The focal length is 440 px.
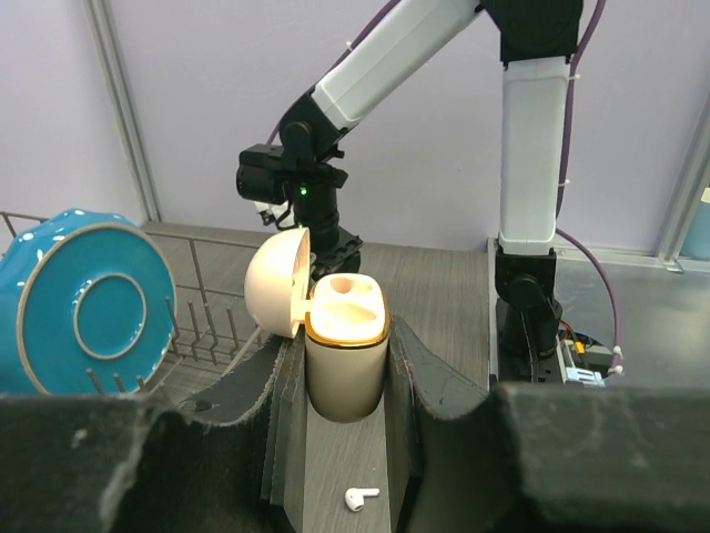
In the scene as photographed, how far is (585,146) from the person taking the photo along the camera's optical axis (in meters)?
0.698

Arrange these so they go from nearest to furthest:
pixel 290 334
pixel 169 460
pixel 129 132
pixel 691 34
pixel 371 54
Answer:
pixel 169 460 < pixel 290 334 < pixel 371 54 < pixel 691 34 < pixel 129 132

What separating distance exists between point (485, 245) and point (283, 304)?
30.33 inches

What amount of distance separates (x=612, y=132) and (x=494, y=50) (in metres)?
0.228

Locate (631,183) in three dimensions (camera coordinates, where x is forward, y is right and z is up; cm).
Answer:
(70.9, 45.3, 14.0)

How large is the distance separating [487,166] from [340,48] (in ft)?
1.041

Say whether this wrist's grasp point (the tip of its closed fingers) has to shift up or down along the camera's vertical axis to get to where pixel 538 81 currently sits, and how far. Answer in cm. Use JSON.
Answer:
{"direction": "up", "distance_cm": 18.2}

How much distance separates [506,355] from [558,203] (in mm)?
191

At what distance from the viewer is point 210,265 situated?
0.758 metres

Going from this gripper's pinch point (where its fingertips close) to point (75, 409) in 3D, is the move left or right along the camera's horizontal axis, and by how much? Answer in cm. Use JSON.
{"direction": "left", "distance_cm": 1.8}

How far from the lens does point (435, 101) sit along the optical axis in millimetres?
721

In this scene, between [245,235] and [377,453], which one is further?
[245,235]

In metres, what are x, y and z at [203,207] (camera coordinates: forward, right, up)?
(0.935, -0.328, 0.133)

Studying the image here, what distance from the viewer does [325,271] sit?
1.837 ft

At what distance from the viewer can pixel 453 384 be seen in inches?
3.31

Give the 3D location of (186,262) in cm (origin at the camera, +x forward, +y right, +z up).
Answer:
(76.6, -29.9, 1.1)

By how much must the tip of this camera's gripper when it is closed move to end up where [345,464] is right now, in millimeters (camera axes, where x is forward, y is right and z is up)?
(266, -7, -169)

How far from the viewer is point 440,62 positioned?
27.17 inches

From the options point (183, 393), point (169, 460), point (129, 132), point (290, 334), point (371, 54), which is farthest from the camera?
point (129, 132)

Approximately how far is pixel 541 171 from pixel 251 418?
42.0 centimetres

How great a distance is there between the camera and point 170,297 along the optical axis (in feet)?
1.535

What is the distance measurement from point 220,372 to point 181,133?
551mm

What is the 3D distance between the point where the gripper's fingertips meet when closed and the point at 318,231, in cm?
40.4

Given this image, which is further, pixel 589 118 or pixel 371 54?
pixel 589 118

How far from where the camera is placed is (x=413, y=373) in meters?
0.090

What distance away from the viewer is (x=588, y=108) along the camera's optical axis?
26.41 inches

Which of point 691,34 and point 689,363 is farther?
point 691,34
